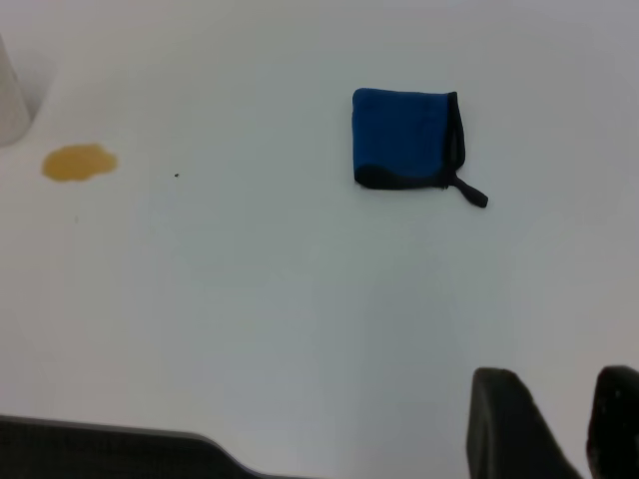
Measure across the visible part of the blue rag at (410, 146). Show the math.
True span ≈ 11.0 cm
Edges: (352, 144), (464, 149)
Span in pixels = √((464 − 352)² + (149 − 144)²) = 112 px
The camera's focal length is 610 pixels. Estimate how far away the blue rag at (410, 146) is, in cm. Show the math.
Depth = focal length × true span / span in pixels = 610 × 11.0 / 112 = 59.9 cm
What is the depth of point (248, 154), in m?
0.605
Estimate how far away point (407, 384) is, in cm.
48.3
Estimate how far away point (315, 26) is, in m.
0.704
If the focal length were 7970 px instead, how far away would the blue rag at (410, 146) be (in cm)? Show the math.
Depth = focal length × true span / span in pixels = 7970 × 11.0 / 112 = 782.8 cm
